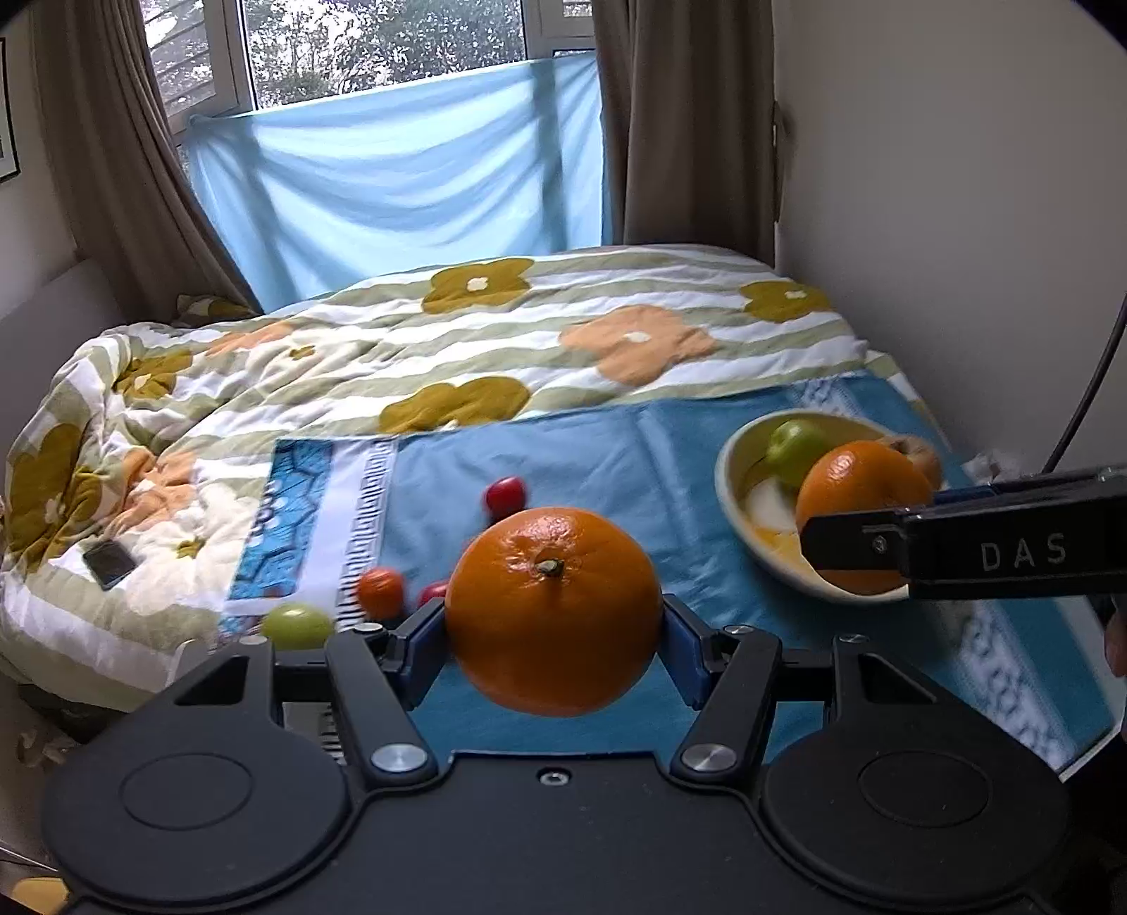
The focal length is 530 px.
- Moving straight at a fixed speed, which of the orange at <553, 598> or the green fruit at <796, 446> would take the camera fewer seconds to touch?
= the orange
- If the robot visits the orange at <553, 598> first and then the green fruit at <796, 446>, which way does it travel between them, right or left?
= right
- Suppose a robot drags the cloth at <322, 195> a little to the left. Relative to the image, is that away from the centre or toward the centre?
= away from the centre
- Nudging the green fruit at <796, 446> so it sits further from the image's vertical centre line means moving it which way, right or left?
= right
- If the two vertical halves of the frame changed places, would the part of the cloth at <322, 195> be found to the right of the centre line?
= yes
